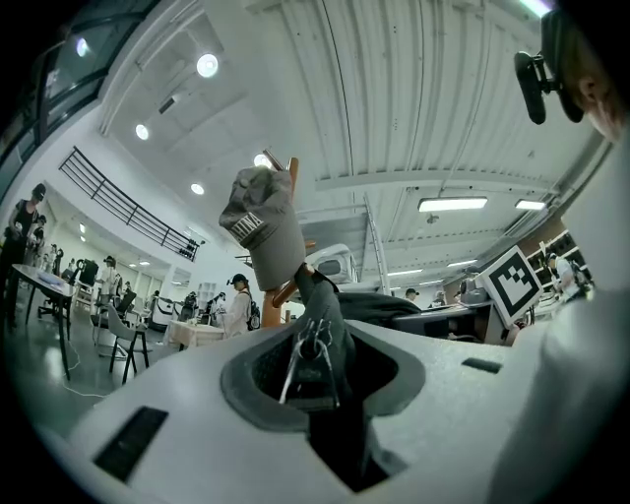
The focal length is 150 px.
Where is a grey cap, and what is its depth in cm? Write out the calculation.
Location: (264, 231)
Opposite edges: (231, 235), (298, 221)
Size in pixels = sqrt((298 - 231)^2 + (235 - 221)^2) = 68 px
Physical size: about 10.7 cm
Depth = focal length * physical size / size in pixels = 150 * 10.7 / 68 = 23.6 cm
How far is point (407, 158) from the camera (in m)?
1.468
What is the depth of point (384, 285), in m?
0.616
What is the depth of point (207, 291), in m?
3.818
